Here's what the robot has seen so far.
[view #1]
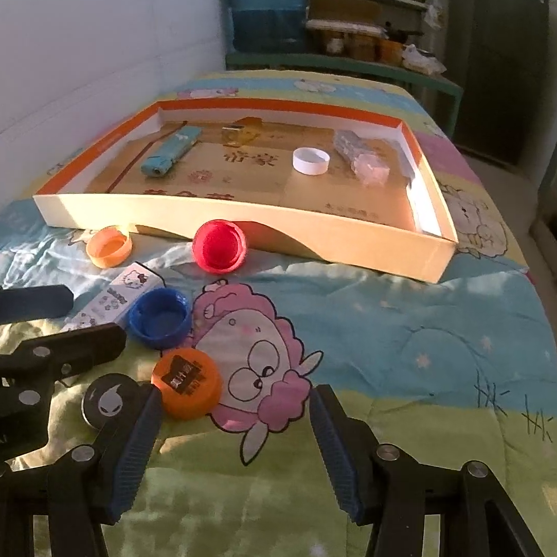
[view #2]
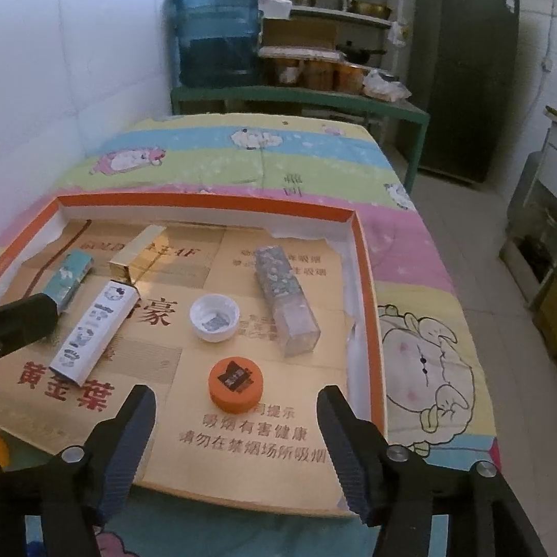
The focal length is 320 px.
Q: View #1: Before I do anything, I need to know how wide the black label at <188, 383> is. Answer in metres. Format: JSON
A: {"value_m": 0.014}
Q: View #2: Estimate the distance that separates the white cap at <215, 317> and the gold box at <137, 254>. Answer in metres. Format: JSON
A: {"value_m": 0.080}
